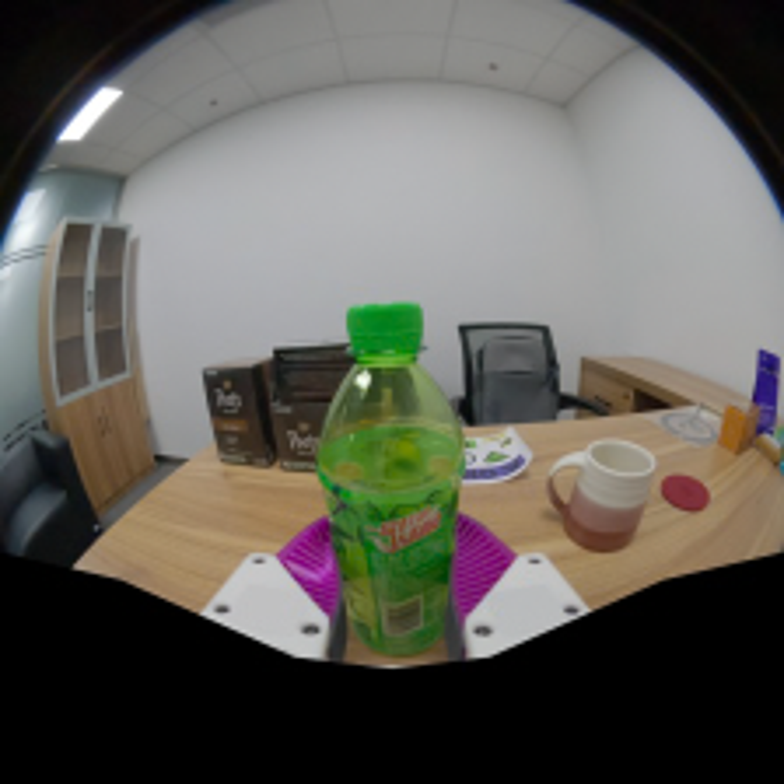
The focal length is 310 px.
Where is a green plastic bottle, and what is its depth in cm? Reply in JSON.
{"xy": [390, 491], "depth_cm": 9.0}
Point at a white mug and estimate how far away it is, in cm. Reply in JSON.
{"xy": [603, 484], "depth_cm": 19.2}
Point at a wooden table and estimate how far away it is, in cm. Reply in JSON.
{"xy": [229, 526], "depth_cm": 26.9}
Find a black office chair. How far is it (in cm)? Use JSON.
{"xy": [509, 365], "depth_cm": 109.7}
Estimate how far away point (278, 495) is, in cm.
33.6
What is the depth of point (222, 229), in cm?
149.4
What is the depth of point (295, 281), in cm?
157.0
